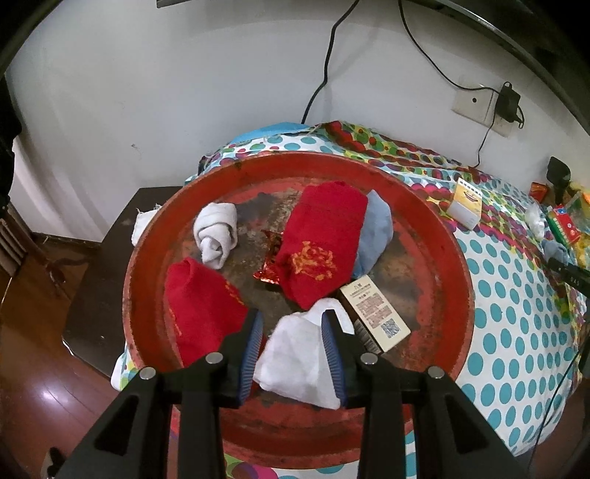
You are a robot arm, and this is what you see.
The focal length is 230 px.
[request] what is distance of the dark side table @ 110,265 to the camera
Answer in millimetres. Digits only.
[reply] 390
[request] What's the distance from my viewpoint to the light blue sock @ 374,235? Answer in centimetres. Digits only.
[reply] 19.5
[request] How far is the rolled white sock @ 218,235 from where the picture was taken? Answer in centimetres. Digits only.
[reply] 19.3
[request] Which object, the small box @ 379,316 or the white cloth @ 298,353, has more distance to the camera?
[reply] small box
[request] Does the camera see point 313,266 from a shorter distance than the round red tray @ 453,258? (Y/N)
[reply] Y.
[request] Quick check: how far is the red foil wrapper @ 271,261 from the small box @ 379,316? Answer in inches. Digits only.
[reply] 4.0
